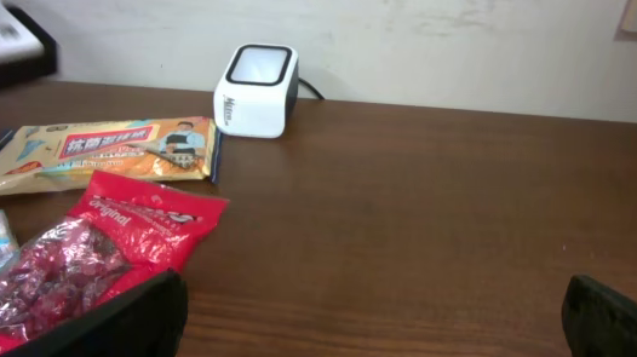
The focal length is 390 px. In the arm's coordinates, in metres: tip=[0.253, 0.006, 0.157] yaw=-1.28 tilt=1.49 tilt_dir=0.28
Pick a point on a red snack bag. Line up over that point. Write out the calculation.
Red snack bag: at (130, 232)
Spot straight below the gripper: below the picture
Gap right in the picture: about -0.170 m
Gap up in the picture: about 0.148 m
Picture right, in the arm's axes = (cos(yaw), sin(yaw)) = (cos(-1.28), sin(-1.28)) = (0.287, -0.958)
Picture up, in the arm's axes = (-sin(yaw), cos(yaw)) = (0.958, 0.287)
Move = gap right * picture right + gap up * picture up = -0.170 * (0.287, -0.958) + 0.148 * (0.958, 0.287) = (0.093, 0.205) m
New position = tip + move = (0.253, 0.006) + (0.093, 0.205) = (0.346, 0.211) m
Distance to move = sqrt(0.093^2 + 0.205^2) = 0.225 m
Lined up to begin with (within 0.02 m)? 0.225 >= 0.02, so no
